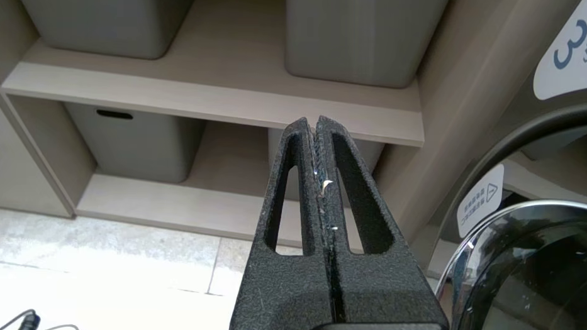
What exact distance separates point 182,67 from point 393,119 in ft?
1.269

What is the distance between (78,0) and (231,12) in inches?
12.13

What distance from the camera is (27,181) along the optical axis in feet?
2.847

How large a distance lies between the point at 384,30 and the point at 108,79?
0.473 metres

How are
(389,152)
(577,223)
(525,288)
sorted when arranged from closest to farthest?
(577,223), (525,288), (389,152)

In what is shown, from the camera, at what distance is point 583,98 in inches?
12.64

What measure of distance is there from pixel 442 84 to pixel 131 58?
537 millimetres

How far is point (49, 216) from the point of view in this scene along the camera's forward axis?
993 millimetres

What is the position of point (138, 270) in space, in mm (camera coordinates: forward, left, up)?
(940, 358, -243)

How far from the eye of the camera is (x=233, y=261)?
97.7 cm

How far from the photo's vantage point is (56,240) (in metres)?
0.961

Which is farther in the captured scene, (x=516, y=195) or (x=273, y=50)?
(x=273, y=50)

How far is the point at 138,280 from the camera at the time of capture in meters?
0.928

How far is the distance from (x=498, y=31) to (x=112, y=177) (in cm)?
92.3

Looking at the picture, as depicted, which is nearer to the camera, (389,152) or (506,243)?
(506,243)

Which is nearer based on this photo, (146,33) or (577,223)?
(577,223)

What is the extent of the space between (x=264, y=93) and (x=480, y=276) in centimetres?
43.4

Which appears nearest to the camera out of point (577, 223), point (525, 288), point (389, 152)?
point (577, 223)

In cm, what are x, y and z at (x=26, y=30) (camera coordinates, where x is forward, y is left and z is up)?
(69.6, 47.7, 24.0)

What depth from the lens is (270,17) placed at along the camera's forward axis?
84.4 centimetres

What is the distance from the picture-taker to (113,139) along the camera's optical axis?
0.902 m

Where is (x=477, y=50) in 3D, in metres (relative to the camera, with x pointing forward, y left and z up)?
(0.512, -0.231, 0.144)

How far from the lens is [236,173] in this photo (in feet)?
3.576
